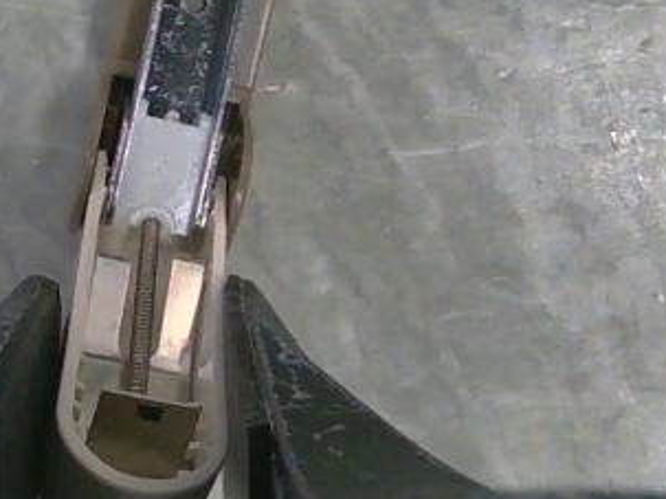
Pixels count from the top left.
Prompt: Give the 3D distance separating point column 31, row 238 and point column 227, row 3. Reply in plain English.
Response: The actual distance between point column 31, row 238 and point column 227, row 3 is close to 2.4in.

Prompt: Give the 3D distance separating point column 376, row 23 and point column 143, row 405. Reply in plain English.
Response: The actual distance between point column 376, row 23 and point column 143, row 405 is close to 3.4in.

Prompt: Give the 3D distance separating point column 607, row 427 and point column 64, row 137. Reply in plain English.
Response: The actual distance between point column 607, row 427 and point column 64, row 137 is close to 4.6in.

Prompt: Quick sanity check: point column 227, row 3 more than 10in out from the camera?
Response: no

